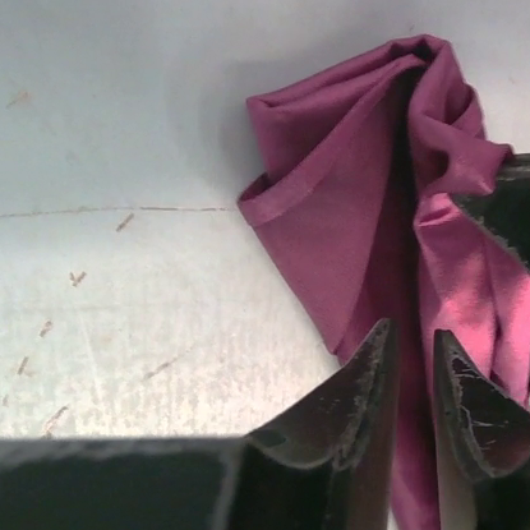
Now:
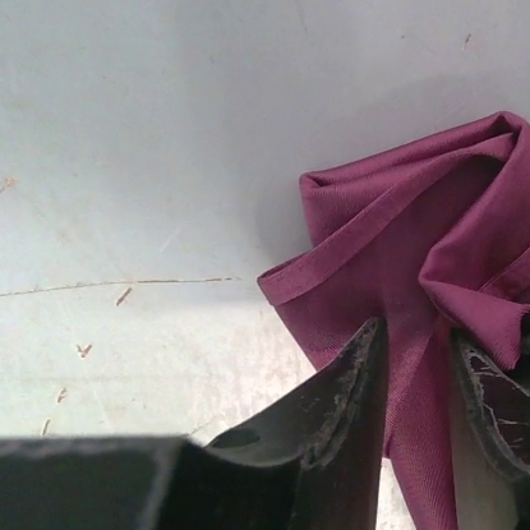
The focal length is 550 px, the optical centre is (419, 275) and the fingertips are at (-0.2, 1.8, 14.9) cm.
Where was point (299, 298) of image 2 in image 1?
[275, 219]
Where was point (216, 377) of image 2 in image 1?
[200, 304]
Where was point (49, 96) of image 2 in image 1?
[77, 13]
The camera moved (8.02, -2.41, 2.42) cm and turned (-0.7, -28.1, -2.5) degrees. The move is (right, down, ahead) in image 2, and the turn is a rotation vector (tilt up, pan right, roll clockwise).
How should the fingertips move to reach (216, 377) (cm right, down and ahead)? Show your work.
Match in image 1: (200, 304)
Lens distortion: small
With the camera's turn undone = (200, 304) rotated by (0.7, 28.1, 2.5) degrees = (480, 292)
Parallax in x = 480 − 216 = 264 px
Pixels from centre = 480 − 419 = 61 px
Depth = (focal length × move right − pixels from centre × move ahead) / parallax = (550 × 8.02 − 61 × 2.42) / 264 = (4411 − 147.62) / 264 = 4263.38 / 264 = 16.1 cm
Right of the camera = (x − centre x) × depth / focal length = (216 − 419) × 16.1 / 550 = -5.9 cm
Down from the camera = (y − centre y) × depth / focal length = (377 − 275) × 16.1 / 550 = 3.0 cm
Offset = (right, down, depth) − fingertips = (-5.9, 3.0, 16.1) − (-0.2, 1.8, 14.9) = (-5.7, 1.2, 1.2) cm
Between the fingers? no
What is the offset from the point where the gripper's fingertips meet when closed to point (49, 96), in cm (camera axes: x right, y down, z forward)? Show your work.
Match in image 1: (77, 13)
Lens distortion: small
With the camera's turn undone = (77, 13) rotated by (0.7, 28.1, 2.5) degrees = (391, 36)
Parallax in x = 391 − 49 = 342 px
Pixels from centre = 391 − 419 = -28 px
Depth = (focal length × move right − pixels from centre × move ahead) / parallax = (550 × 8.02 − (-28) × 2.42) / 342 = (4411 − (-67.76)) / 342 = 4478.76 / 342 = 13.1 cm
Right of the camera = (x − centre x) × depth / focal length = (49 − 419) × 13.1 / 550 = -8.8 cm
Down from the camera = (y − centre y) × depth / focal length = (96 − 275) × 13.1 / 550 = -4.3 cm
Offset = (right, down, depth) − fingertips = (-8.8, -4.3, 13.1) − (-0.2, 1.8, 14.9) = (-8.6, -6.1, -1.8) cm
Between the fingers? no
